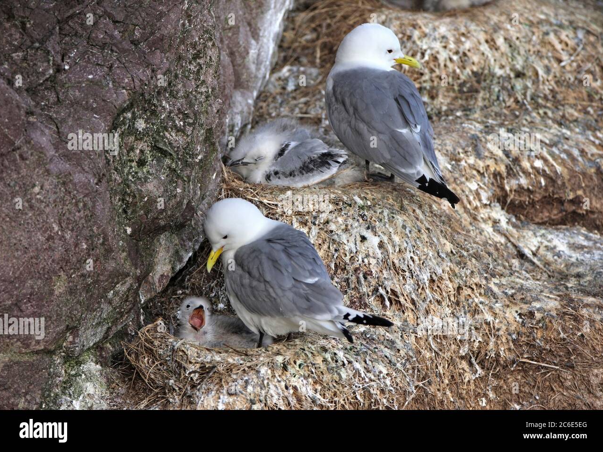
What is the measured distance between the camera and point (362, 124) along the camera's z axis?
5229mm

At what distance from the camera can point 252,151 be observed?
18.1 feet

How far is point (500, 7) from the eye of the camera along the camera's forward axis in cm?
748

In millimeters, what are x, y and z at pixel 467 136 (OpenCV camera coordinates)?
(1470, -794, 6270)

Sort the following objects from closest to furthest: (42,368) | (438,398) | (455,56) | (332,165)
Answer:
(42,368), (438,398), (332,165), (455,56)

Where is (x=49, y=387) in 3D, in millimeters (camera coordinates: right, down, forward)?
(-1382, 888, 3888)

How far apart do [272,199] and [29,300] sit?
2.04m

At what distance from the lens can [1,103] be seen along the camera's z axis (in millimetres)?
3519

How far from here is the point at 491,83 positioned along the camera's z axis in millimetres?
6890

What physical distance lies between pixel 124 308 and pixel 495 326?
257 cm

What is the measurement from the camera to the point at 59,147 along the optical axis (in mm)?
3759

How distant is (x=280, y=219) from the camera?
5.12 m

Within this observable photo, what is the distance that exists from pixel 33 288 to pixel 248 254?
4.33 ft

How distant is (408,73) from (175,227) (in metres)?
3.11

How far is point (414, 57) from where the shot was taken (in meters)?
6.78

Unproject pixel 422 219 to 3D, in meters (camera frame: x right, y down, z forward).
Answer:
(0.90, -0.05, 5.31)

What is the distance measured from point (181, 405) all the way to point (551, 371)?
8.54 ft

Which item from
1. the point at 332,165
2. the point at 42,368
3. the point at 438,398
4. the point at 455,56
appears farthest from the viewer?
the point at 455,56

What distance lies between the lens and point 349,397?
4195 millimetres

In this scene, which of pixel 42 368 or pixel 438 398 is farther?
pixel 438 398

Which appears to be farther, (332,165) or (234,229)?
(332,165)

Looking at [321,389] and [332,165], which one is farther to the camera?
[332,165]

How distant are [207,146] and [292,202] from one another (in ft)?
2.56
